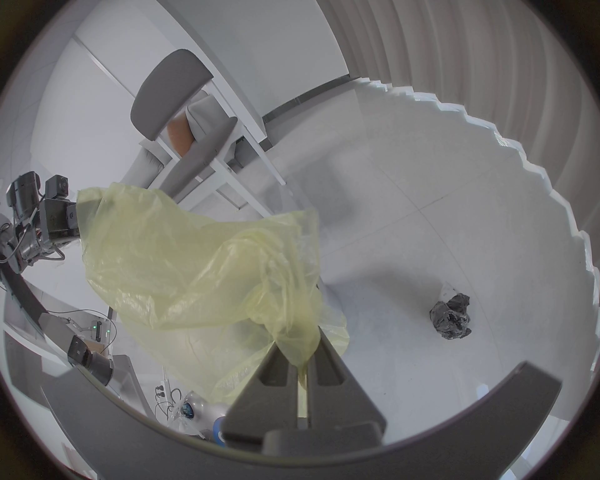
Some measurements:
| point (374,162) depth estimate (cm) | 66 |
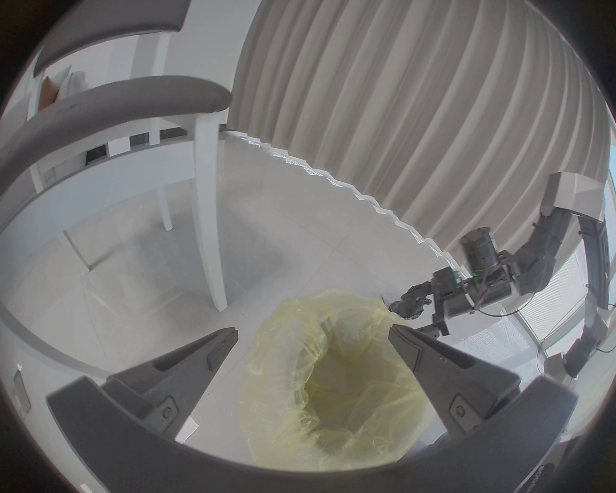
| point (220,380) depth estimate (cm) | 28 |
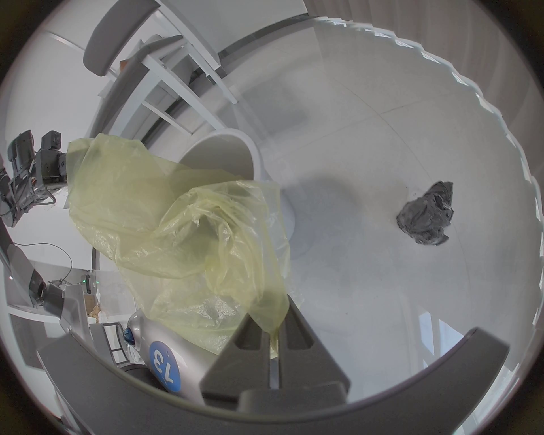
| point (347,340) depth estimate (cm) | 26 |
